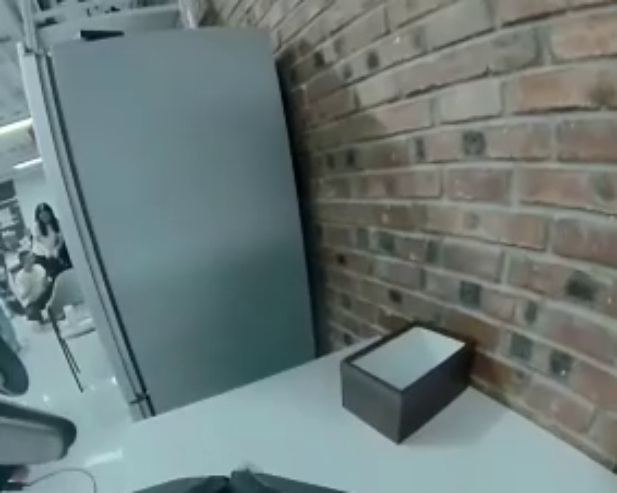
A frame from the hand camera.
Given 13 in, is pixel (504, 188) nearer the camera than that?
no

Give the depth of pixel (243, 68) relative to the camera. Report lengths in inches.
Approximately 28.3 in.

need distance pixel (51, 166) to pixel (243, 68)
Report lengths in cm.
Around 46.6 cm, point to point.

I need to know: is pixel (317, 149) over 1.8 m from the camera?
no

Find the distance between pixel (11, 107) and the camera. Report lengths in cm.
Roughly 269.5 cm.

